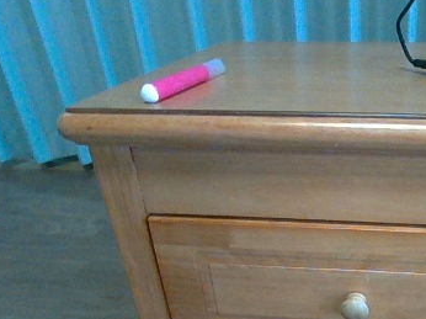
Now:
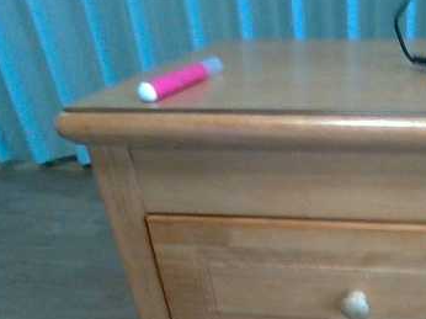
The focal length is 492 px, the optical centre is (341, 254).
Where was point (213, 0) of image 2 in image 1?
[215, 1]
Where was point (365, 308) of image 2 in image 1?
[365, 310]
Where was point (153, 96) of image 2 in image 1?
[155, 97]
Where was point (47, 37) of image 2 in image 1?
[49, 37]
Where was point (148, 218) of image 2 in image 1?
[149, 219]
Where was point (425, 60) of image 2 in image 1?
out of view
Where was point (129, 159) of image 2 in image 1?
[131, 160]
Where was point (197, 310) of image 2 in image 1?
[197, 311]
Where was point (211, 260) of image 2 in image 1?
[211, 261]
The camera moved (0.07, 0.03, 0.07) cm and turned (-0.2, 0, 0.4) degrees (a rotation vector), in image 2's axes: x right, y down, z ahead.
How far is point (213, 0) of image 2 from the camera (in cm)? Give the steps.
In image 1: (215, 1)
Lens distortion: small
Corrected for the turn = (215, 1) rotated by (0.2, 0, -0.4) degrees = (213, 0)
Disparity in x = 213 - 213 = 0 px, too small to triangulate
Depth by eye ≈ 131.9 cm
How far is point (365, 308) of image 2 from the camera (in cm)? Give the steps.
In image 1: (365, 310)
Lens distortion: small
Corrected for the turn = (365, 310) rotated by (0.2, 0, -0.4) degrees = (365, 308)
Disparity in x = 365 - 365 = 0 px, too small to triangulate
Depth by eye ≈ 43.0 cm
